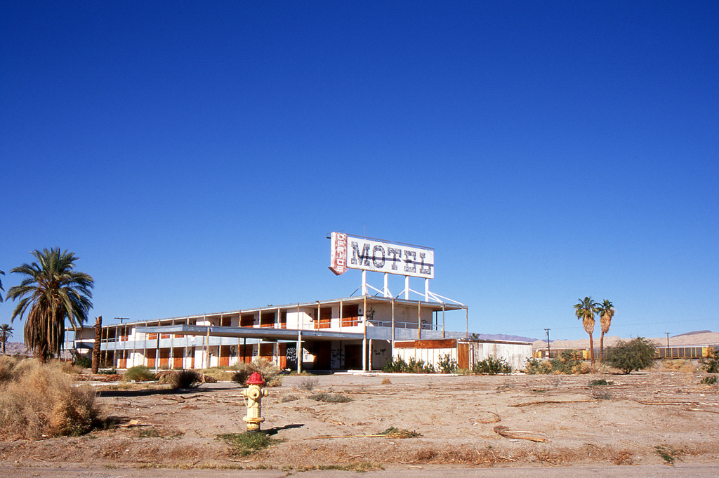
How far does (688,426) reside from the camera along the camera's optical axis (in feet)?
37.2

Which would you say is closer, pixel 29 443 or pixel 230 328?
pixel 29 443

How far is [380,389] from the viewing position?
20953 mm

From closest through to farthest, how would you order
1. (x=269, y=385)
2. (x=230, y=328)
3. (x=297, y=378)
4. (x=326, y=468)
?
(x=326, y=468), (x=269, y=385), (x=297, y=378), (x=230, y=328)

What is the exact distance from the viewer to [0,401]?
10.5 meters

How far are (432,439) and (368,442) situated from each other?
1.18 metres

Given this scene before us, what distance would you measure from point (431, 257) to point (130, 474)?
46912 mm

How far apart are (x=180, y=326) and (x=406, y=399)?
23216 millimetres

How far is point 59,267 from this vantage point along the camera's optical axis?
1475 inches

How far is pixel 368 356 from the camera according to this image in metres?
44.6

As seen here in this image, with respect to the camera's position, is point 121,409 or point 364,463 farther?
point 121,409

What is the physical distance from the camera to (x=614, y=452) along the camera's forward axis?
9.53 meters

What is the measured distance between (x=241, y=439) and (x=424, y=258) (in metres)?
44.4

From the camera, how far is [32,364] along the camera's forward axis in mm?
16328

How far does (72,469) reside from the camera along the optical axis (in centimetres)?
834

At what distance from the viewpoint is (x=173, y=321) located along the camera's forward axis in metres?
66.2

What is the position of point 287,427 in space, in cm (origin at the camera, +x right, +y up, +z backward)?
(-140, -367, -1132)

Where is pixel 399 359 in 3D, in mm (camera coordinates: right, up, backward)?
(3036, -9243, -44406)

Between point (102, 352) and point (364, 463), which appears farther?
point (102, 352)

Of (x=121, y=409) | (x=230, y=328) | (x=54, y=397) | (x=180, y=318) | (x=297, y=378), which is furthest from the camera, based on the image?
(x=180, y=318)

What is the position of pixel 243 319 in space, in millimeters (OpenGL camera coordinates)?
(-12105, -8389, -60812)

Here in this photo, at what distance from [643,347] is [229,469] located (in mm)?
42279

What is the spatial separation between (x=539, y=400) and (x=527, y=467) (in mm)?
6464
